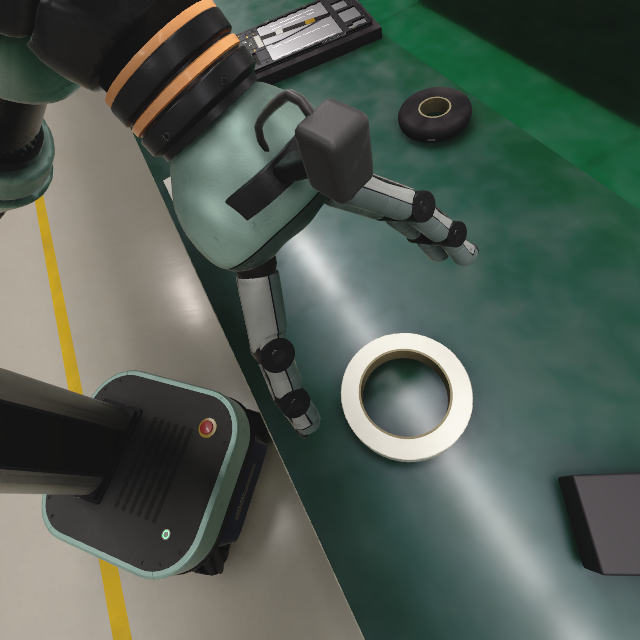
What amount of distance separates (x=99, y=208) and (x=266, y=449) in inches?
56.89

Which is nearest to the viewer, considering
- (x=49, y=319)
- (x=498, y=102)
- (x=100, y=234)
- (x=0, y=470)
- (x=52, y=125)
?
(x=498, y=102)

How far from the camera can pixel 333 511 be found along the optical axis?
0.31 m

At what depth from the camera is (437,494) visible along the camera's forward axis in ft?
0.98

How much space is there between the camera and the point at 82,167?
192.6 cm

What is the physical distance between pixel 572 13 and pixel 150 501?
118.6cm

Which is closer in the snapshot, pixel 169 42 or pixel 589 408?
pixel 169 42

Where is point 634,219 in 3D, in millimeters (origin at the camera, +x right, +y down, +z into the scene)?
(315, -101, 369)

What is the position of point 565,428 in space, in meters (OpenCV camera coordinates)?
(0.202, 0.089, 0.303)

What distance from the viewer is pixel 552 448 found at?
11.74 inches

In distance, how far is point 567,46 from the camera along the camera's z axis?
1.634 feet

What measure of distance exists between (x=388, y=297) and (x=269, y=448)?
85.1 centimetres

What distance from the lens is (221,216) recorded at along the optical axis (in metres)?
0.16

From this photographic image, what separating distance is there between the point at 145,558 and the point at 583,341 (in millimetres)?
921

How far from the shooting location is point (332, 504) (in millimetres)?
312

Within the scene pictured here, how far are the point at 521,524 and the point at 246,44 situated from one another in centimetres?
76.1

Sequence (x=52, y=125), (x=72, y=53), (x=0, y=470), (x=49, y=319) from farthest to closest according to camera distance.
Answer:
(x=52, y=125) → (x=49, y=319) → (x=0, y=470) → (x=72, y=53)

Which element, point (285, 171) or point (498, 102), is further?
point (498, 102)

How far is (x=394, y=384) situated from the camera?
1.135ft

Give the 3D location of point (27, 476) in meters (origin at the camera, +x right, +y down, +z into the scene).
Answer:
(-0.560, 0.300, 0.706)

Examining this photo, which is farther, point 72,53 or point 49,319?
point 49,319

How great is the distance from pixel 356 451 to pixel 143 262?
4.852 ft

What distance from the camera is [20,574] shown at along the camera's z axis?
1.08m
